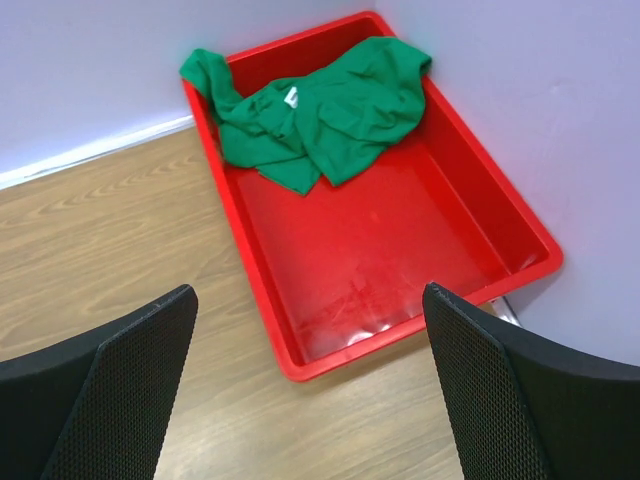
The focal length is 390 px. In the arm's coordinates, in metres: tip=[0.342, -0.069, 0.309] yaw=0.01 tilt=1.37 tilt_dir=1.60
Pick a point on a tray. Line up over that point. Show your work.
Tray: at (341, 260)
Spot straight below the gripper: (340, 395)
Offset right in the picture ≈ 0.006 m
Offset up in the picture ≈ 0.152 m
Picture right, in the arm's axes = (cos(yaw), sin(yaw)) = (cos(0.01), sin(0.01)) = (1.000, 0.010)
Picture up, in the arm's axes = (-sin(yaw), cos(yaw)) = (-0.010, 1.000)
Move = offset right * picture right + offset up * picture up = 0.006 * (1.000, 0.010) + 0.152 * (-0.010, 1.000) = (0.004, 0.152) m
New position = tip + move = (0.342, -0.069) + (0.004, 0.152) = (0.346, 0.083) m
Length of the move = sqrt(0.004^2 + 0.152^2) = 0.152 m
Already lined up (within 0.02 m)? 0.152 >= 0.02, so no
